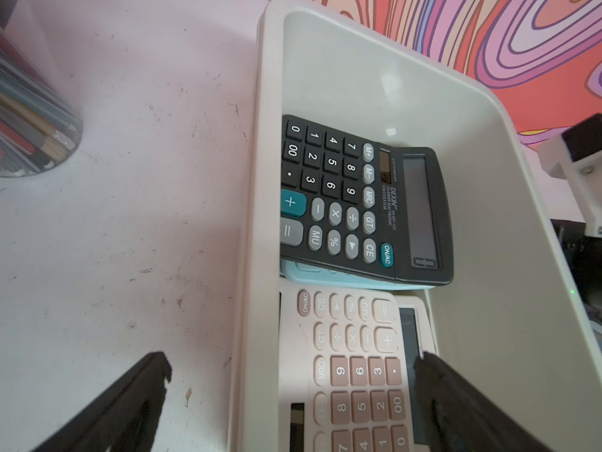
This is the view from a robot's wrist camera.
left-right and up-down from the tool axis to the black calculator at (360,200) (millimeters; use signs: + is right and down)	+58, -4
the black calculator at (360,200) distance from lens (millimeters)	213
